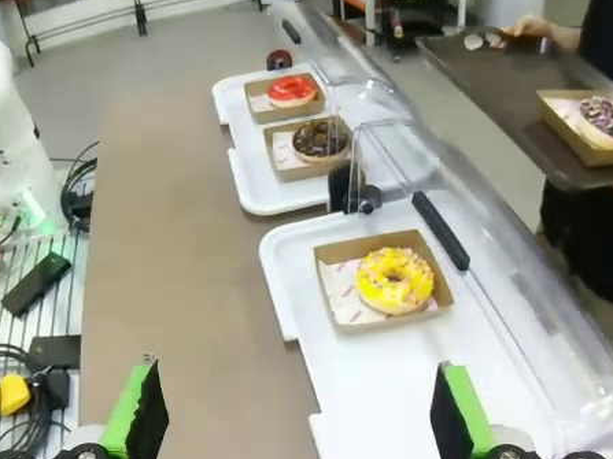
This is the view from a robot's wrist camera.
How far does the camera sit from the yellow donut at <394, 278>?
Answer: 60.9 cm
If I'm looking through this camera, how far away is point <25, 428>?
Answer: 63.0 cm
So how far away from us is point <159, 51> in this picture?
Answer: 327.0 cm
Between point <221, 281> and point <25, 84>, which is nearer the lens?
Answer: Point <221, 281>
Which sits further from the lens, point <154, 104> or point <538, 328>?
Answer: Point <154, 104>
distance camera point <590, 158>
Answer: 44.2 cm
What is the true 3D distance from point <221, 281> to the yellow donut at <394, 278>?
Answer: 22.4 cm
